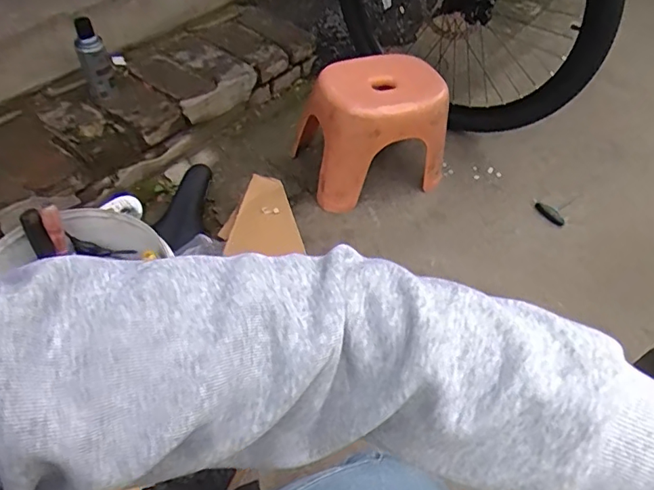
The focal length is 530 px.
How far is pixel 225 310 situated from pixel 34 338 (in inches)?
2.95

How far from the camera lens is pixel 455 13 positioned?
3.976ft

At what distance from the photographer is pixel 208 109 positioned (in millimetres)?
1266

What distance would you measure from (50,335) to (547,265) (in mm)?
1184

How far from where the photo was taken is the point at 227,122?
1.34 meters

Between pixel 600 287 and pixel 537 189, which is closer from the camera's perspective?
pixel 600 287

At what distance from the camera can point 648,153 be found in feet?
4.99

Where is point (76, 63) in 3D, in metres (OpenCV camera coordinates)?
(-0.573, -0.415, 1.207)

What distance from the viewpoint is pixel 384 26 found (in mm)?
1558

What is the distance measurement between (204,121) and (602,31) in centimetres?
88.7

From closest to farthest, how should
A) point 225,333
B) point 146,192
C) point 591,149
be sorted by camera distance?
point 225,333 < point 146,192 < point 591,149

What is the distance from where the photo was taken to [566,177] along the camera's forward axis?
1.40m

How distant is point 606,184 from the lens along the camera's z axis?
140.4 cm

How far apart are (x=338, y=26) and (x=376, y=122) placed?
1.937ft

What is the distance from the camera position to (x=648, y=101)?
1.71m

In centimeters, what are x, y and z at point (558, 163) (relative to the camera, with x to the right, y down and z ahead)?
(62.9, -22.1, 143.1)

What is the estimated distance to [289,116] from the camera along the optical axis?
149.4 centimetres

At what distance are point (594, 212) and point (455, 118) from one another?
0.42 meters

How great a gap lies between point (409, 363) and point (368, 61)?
3.295ft

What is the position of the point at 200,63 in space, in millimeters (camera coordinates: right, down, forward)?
(-327, -468, 1358)

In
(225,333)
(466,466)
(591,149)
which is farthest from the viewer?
(591,149)

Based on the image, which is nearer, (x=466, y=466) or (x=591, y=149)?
(x=466, y=466)

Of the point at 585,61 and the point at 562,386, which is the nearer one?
the point at 562,386
